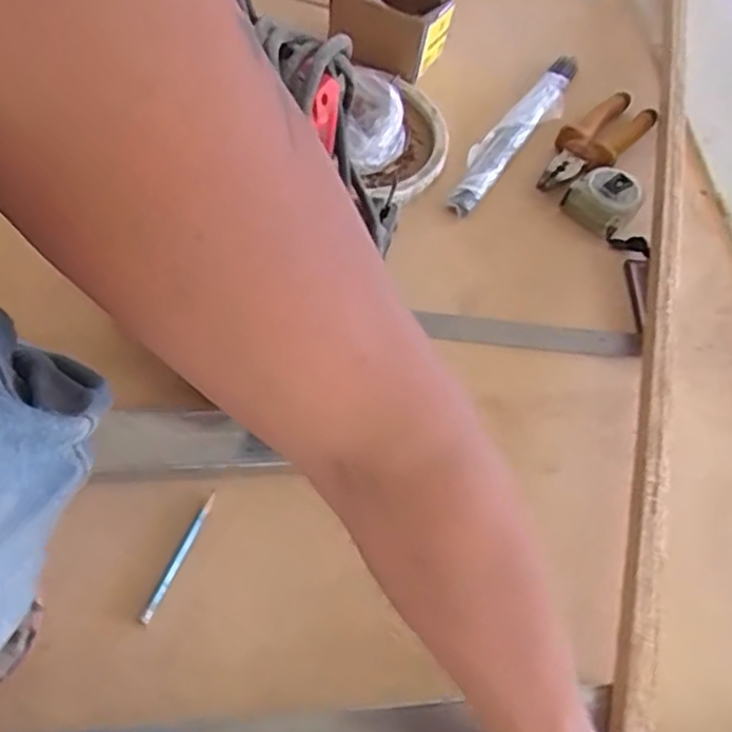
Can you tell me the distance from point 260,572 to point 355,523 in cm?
25.0

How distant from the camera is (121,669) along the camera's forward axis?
453 millimetres

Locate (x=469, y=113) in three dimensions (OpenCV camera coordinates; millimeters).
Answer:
(116, -289, 837)

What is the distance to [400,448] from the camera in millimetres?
248

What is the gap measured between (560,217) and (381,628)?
1.503 feet

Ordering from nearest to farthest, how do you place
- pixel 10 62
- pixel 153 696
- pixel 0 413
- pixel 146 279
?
pixel 10 62
pixel 0 413
pixel 146 279
pixel 153 696

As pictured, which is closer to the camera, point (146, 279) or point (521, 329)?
point (146, 279)

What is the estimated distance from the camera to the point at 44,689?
1.428ft

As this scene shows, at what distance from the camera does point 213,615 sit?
483mm

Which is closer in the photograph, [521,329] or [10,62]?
[10,62]

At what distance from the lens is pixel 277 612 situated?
1.618 feet

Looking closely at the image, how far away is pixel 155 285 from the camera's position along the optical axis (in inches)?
7.28

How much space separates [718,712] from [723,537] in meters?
0.136

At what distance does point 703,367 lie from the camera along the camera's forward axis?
26.50 inches

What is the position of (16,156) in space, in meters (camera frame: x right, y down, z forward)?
(-0.076, -0.046, 0.149)

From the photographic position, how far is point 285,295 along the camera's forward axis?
0.211 metres

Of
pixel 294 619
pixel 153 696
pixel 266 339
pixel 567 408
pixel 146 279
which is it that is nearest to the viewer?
pixel 146 279

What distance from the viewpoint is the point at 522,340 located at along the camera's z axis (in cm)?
66.5

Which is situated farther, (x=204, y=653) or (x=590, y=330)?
(x=590, y=330)

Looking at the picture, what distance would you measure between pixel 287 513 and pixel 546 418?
249mm

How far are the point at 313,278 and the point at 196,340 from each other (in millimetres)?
41

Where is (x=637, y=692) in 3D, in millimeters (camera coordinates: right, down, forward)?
(172, 208, 451)

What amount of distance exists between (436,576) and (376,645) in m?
0.232
